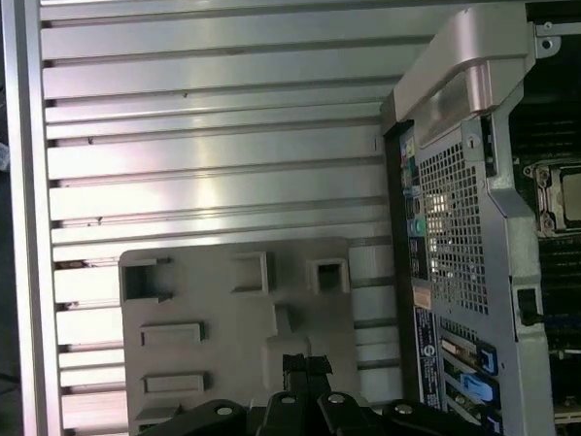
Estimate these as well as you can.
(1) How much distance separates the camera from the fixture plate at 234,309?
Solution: around 358 mm
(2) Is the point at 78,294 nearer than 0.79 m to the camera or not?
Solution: yes
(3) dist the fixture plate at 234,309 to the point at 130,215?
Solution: around 136 mm
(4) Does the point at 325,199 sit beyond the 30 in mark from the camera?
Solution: no
